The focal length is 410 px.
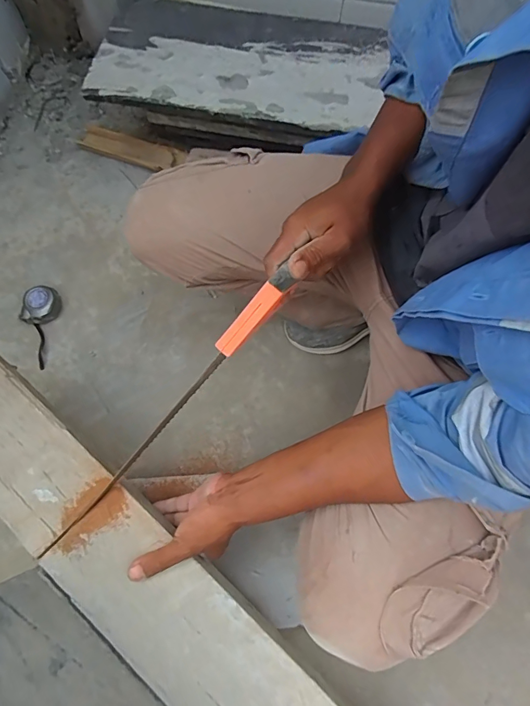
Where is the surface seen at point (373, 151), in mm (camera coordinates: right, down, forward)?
(108, -200, 410)

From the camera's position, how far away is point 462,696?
0.573m

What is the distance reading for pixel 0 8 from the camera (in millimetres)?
861

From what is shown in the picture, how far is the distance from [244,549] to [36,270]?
64.0cm

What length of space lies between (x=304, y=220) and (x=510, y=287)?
21.1 cm

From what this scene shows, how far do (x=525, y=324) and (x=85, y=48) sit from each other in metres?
1.187

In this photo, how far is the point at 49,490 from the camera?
0.468 metres

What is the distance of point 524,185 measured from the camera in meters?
0.230

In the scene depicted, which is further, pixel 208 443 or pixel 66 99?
pixel 66 99

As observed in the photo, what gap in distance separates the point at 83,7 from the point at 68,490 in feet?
3.384

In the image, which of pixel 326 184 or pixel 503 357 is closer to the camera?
pixel 503 357

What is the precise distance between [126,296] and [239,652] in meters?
0.606

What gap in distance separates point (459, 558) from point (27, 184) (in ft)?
3.336

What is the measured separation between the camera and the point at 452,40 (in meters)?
0.270

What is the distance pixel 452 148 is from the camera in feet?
0.934

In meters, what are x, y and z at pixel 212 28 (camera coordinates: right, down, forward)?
(-0.102, -0.636, 0.809)

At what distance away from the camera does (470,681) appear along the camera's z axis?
58.1 cm

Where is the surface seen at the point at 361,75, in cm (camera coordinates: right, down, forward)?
(17.9, -51.8, 77.0)

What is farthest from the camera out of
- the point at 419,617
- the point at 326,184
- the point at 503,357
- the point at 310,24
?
the point at 310,24

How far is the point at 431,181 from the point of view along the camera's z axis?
0.458 metres

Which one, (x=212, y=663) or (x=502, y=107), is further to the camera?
(x=212, y=663)

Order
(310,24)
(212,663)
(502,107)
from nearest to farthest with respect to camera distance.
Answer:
(502,107) → (212,663) → (310,24)

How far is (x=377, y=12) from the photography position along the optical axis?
0.827m
